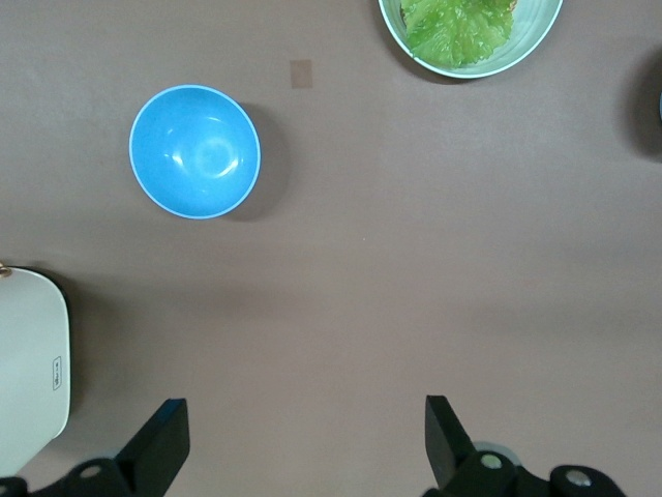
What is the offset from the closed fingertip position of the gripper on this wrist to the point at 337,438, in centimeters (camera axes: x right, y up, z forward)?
(1.5, -19.4, 38.7)

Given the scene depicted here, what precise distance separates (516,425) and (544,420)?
0.039 m

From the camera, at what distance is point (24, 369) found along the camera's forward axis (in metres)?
0.419

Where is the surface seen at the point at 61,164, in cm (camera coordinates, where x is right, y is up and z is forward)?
(-32.0, 10.4, 46.6)

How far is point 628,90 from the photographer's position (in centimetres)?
45.5

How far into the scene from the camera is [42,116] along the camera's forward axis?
45.4 centimetres

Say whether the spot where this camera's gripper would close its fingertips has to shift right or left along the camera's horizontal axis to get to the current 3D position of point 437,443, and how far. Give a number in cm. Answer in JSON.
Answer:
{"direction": "right", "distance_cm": 4.4}

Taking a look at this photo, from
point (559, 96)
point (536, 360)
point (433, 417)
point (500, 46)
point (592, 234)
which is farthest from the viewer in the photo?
point (536, 360)

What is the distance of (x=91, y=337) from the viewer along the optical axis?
514 mm

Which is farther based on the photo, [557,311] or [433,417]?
[557,311]

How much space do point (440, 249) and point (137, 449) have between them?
0.427 meters

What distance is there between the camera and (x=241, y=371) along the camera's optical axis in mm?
527

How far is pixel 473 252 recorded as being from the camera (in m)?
0.495

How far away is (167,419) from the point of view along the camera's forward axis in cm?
13.1

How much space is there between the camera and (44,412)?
17.92 inches

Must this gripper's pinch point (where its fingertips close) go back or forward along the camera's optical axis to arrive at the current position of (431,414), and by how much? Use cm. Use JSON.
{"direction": "back", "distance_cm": 2.7}

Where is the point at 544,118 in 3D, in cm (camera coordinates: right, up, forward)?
(24.4, 15.6, 46.1)

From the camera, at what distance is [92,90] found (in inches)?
17.66

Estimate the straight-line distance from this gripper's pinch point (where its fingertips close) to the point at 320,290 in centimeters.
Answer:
34.0

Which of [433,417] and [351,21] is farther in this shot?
[351,21]

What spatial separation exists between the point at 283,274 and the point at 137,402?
0.270 meters

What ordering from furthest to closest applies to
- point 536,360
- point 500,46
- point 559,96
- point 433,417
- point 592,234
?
1. point 536,360
2. point 592,234
3. point 559,96
4. point 500,46
5. point 433,417

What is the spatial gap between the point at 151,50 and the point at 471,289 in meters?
0.467

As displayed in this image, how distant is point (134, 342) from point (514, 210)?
506mm

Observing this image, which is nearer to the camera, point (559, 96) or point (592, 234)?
point (559, 96)

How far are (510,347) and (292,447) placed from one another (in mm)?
326

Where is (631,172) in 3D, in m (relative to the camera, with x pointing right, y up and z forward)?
(0.356, 0.096, 0.476)
